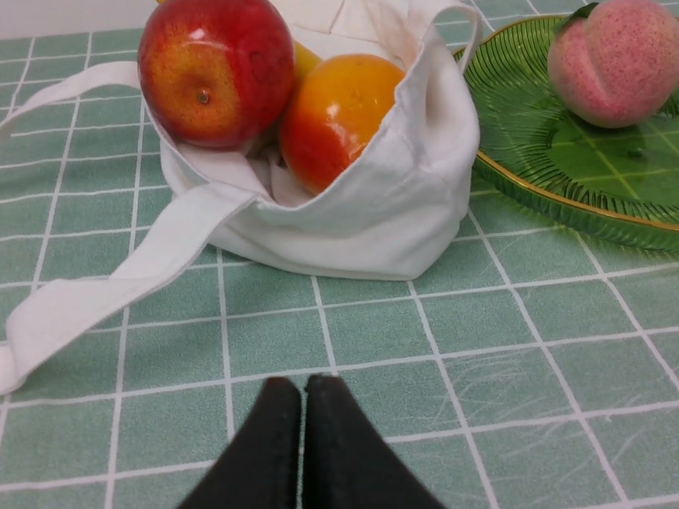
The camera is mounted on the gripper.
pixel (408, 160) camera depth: 28 centimeters
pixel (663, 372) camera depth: 30 centimeters
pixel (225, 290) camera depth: 33 centimeters
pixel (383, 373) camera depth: 30 centimeters
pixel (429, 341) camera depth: 31 centimeters
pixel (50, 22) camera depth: 56 centimeters
